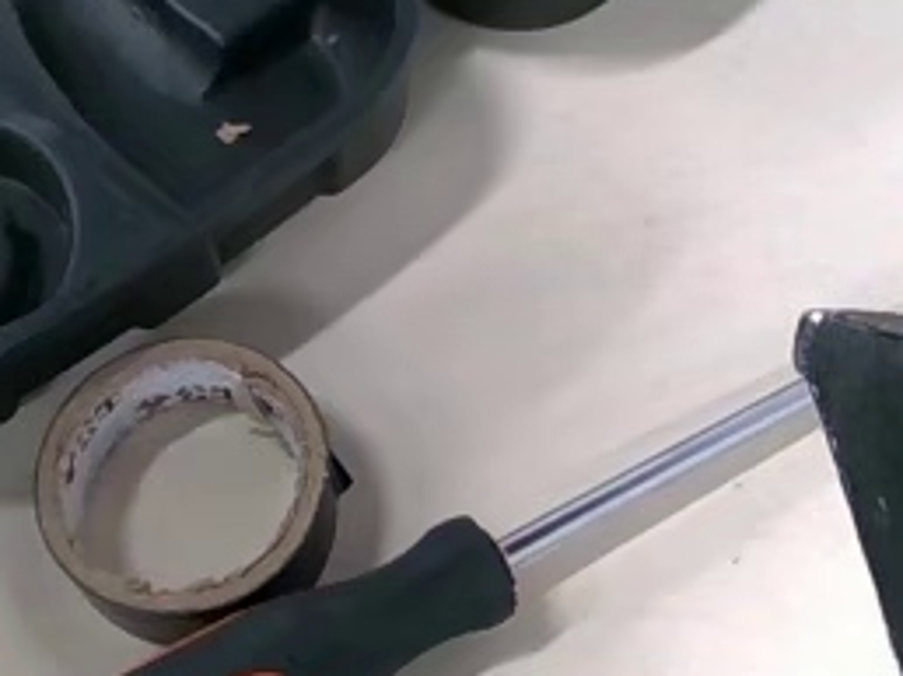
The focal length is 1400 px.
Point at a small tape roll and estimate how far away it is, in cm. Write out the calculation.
Pixel: (180, 376)
Edges: (44, 539), (323, 427)
Span in the image = √((323 − 44)² + (539 − 427)²) = 301 px
Real span ≈ 4.9 cm
Depth = focal length × real span / span in the image = 1400 × 4.9 / 301 = 22.8 cm
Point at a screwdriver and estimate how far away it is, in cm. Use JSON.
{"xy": [320, 649], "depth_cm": 20.5}
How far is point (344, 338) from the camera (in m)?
0.25
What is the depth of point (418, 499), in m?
0.23
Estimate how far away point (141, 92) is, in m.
0.28
